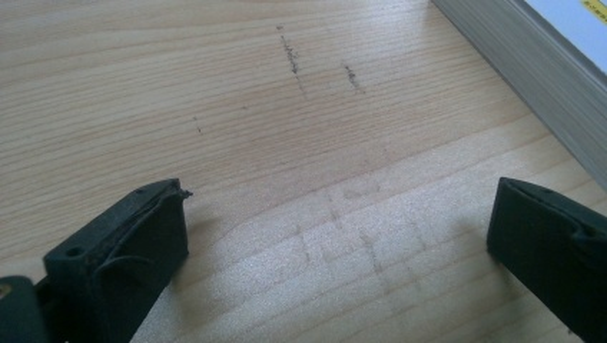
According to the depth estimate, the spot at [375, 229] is 10 centimeters from the camera.
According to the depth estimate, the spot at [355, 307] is 9 centimeters from the camera.
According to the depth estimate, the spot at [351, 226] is 10 centimeters from the camera.
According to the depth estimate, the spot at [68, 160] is 11 centimeters from the camera.
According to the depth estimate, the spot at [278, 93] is 13 centimeters from the camera.
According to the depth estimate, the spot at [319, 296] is 9 centimeters from the camera.
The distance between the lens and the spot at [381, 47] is 14 centimeters.
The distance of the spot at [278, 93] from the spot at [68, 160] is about 8 centimeters.
